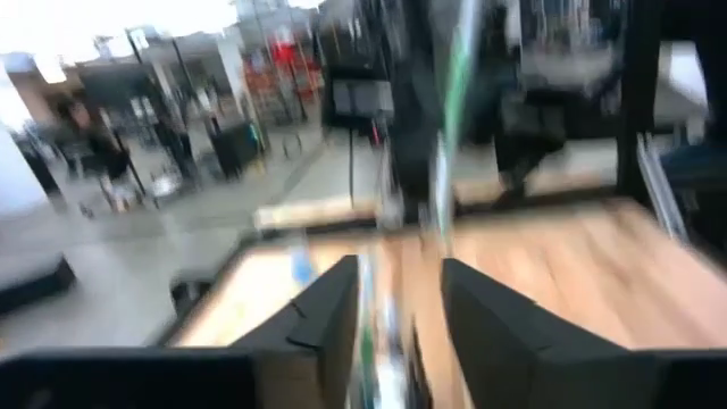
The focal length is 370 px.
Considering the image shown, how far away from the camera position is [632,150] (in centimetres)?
60.5

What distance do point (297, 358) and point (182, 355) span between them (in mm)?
17

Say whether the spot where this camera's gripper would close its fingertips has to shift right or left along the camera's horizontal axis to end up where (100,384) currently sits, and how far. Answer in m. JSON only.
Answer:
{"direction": "left", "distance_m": 0.036}

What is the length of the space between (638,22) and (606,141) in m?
0.184

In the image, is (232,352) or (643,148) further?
(643,148)

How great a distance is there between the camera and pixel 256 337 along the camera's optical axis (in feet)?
0.200

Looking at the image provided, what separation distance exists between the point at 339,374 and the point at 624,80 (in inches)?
26.89

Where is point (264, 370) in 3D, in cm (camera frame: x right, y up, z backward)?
(-1.0, -1.6, -3.5)

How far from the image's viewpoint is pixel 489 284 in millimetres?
86

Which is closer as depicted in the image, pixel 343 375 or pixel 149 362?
pixel 149 362

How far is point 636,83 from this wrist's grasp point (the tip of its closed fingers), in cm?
64.8

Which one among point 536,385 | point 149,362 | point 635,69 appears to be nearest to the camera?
point 149,362

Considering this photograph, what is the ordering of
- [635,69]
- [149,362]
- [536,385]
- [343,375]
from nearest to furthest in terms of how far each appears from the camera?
1. [149,362]
2. [536,385]
3. [343,375]
4. [635,69]

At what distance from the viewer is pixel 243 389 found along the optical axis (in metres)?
0.036

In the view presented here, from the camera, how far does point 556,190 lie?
2.256 ft

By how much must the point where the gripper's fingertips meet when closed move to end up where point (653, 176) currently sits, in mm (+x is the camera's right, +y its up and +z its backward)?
(445, 68, -467)

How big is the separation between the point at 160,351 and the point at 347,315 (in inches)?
1.93

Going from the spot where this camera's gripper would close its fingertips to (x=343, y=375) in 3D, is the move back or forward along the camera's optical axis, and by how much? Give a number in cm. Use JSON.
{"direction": "back", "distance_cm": 2.7}

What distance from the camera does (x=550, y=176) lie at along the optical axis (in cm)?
71.1

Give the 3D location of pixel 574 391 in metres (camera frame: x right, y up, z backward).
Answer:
(0.028, -0.025, -0.049)

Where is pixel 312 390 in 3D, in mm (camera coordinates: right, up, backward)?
(-8, -27, -54)

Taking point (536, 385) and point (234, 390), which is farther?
point (536, 385)

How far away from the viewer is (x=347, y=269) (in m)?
0.095

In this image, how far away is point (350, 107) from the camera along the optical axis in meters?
0.279

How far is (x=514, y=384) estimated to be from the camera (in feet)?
0.212

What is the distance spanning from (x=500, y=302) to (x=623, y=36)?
2.141ft

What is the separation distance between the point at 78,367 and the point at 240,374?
1.5cm
